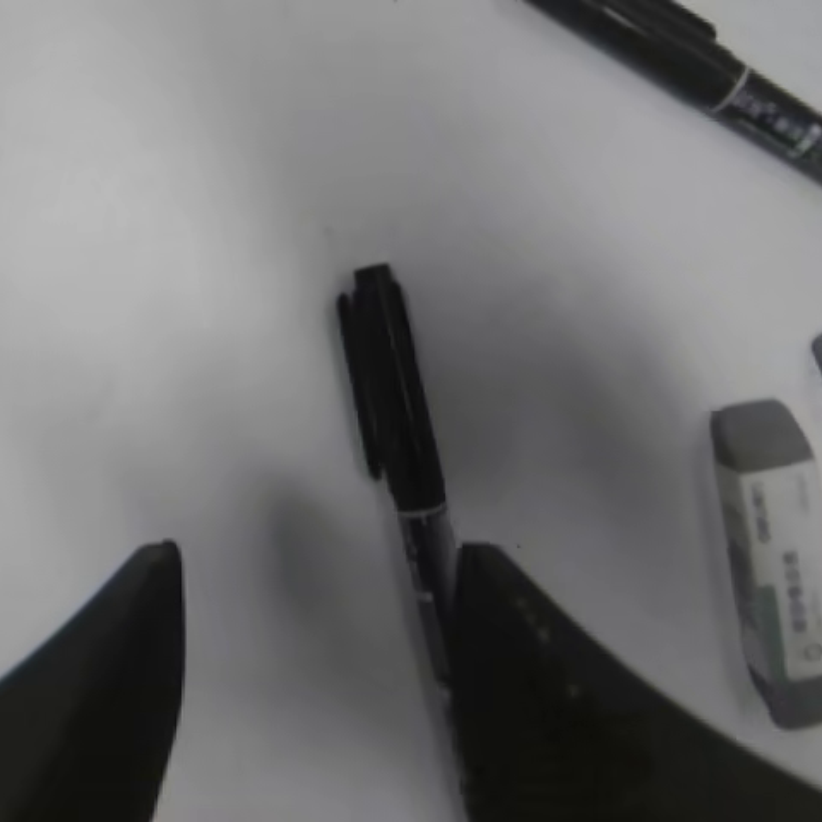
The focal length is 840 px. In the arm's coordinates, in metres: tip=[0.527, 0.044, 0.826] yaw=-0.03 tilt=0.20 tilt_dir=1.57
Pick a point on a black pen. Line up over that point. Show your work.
Black pen: pixel (658, 35)
Where the gripper would land: (311, 484)
Error right in the picture: about 0.064 m
Error up in the picture: about 0.089 m
Picture right, in the arm's axes = (cos(yaw), sin(yaw)) = (cos(-0.03), sin(-0.03)) = (1.000, -0.030)
Picture up, in the arm's axes = (-sin(yaw), cos(yaw)) = (0.030, 1.000)
Move = error right * picture right + error up * picture up = 0.064 * (1.000, -0.030) + 0.089 * (0.030, 1.000) = (0.067, 0.087) m
Target = tip + move = (0.527, 0.044) + (0.067, 0.087) = (0.594, 0.131) m
Distance to move = sqrt(0.067^2 + 0.087^2) = 0.110 m
Lined up before moving (within 0.02 m)? 0.110 >= 0.02, so no
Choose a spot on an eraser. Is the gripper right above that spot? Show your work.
Eraser: pixel (768, 475)
Where the gripper would land: (311, 484)
Error right in the picture: about 0.094 m
Error up in the picture: about 0.004 m
Picture right, in the arm's axes = (cos(yaw), sin(yaw)) = (cos(-0.03), sin(-0.03)) = (1.000, -0.030)
Picture up, in the arm's axes = (-sin(yaw), cos(yaw)) = (0.030, 1.000)
Move = error right * picture right + error up * picture up = 0.094 * (1.000, -0.030) + 0.004 * (0.030, 1.000) = (0.094, 0.001) m
Target = tip + move = (0.527, 0.044) + (0.094, 0.001) = (0.621, 0.045) m
Distance to move = sqrt(0.094^2 + 0.001^2) = 0.094 m
Lined up (within 0.02 m)? 0.094 >= 0.02, so no
